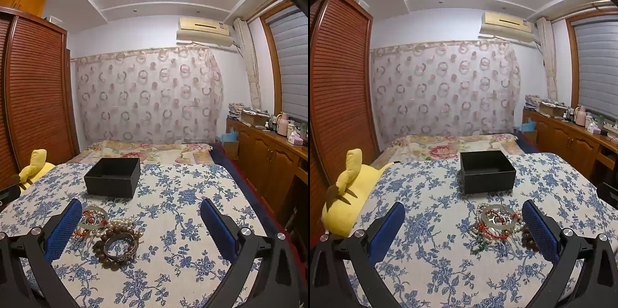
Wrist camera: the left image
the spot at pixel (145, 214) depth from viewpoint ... 11.8 inches.
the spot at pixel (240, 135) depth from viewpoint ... 67.2 inches.
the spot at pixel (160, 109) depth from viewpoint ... 84.7 inches.
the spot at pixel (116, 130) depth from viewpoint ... 89.9 inches.
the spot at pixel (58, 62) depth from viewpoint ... 39.0 inches.
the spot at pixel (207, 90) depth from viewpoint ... 77.7 inches.
